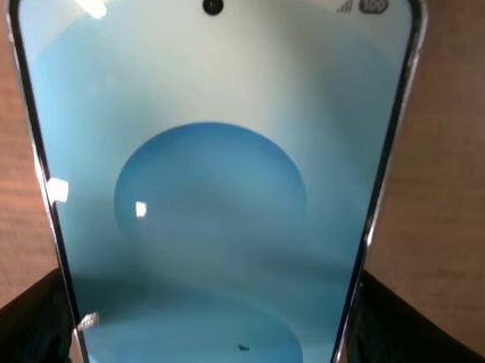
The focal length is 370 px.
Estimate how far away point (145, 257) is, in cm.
8.1
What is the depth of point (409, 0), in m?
0.06
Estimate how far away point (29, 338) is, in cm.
7.4
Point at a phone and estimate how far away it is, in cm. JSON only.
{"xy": [216, 77], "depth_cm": 6.5}
